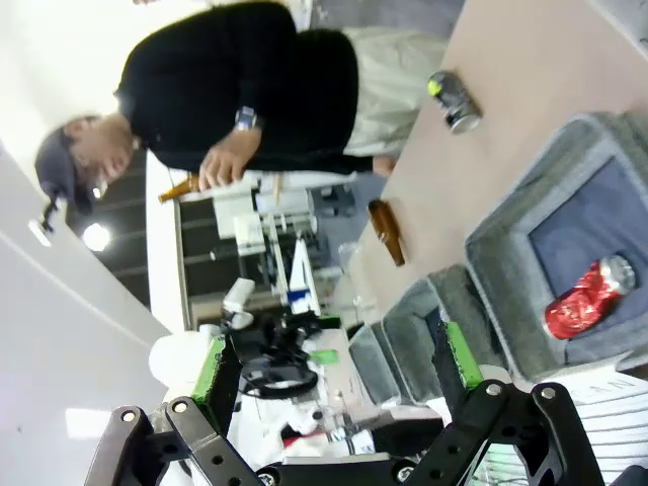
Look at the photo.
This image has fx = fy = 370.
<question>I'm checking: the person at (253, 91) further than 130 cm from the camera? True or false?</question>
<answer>False</answer>
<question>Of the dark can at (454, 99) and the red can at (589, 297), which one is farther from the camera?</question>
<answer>Farther: the dark can</answer>
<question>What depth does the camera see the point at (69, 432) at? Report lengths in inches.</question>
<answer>Around 67.6 in.</answer>
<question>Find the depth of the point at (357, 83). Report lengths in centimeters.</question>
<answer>Depth: 80.1 cm.</answer>
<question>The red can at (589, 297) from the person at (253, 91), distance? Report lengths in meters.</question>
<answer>Around 0.679 m.</answer>
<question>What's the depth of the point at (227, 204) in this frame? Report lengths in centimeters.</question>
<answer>Looks like 587.7 cm.</answer>
